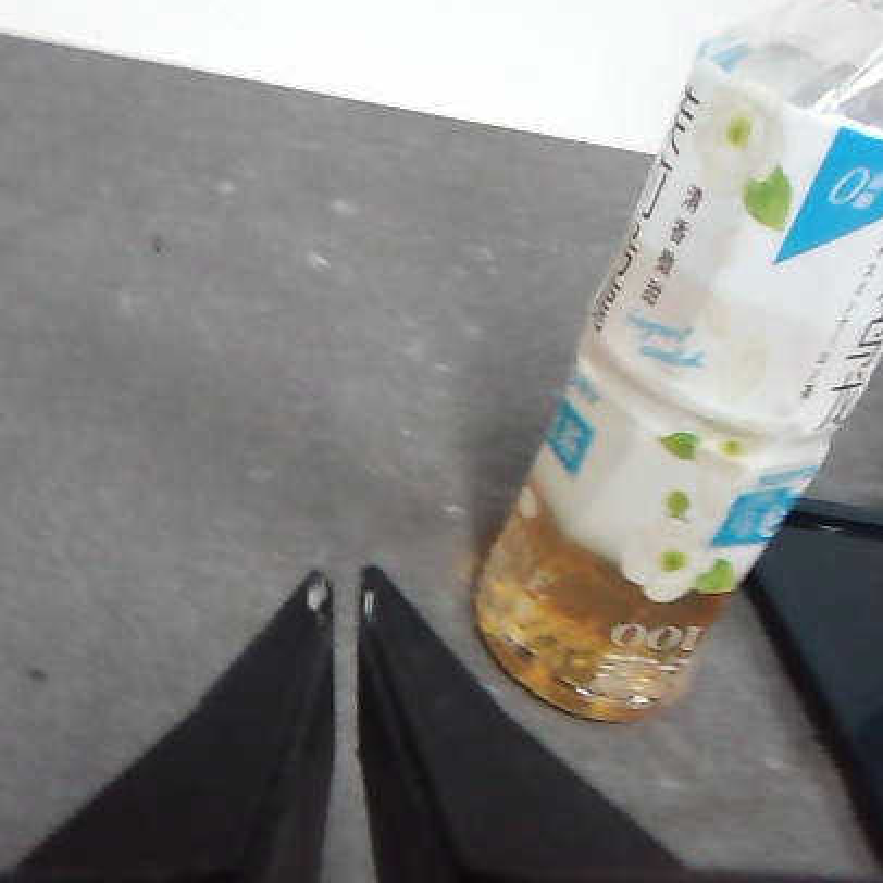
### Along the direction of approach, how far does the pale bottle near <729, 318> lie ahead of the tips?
Roughly 93 mm

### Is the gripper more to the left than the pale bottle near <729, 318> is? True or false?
True

